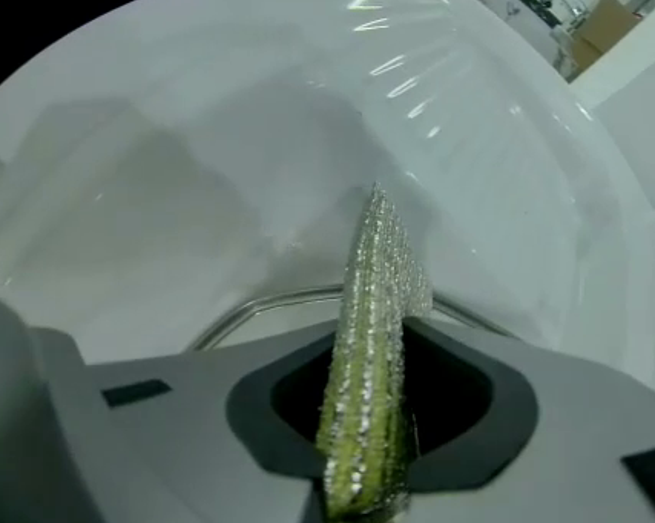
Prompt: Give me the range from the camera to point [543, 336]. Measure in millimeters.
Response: Depth: 144 millimeters.

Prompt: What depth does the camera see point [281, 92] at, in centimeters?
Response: Approximately 15.3 centimeters.

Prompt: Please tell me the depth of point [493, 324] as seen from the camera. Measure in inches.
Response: Its depth is about 5.7 inches.

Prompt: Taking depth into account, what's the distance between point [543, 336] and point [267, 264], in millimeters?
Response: Straight line: 236 millimeters.

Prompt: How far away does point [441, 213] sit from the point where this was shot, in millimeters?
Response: About 161 millimeters from the camera.

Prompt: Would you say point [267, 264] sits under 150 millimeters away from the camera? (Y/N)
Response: N

